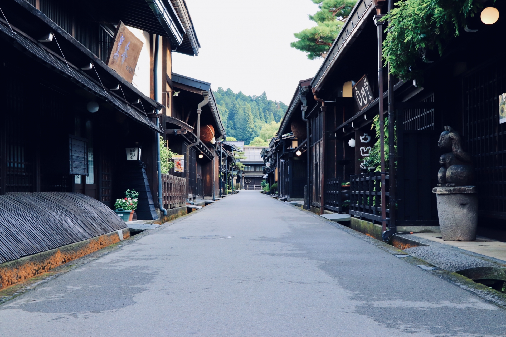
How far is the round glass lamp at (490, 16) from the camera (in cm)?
648.0
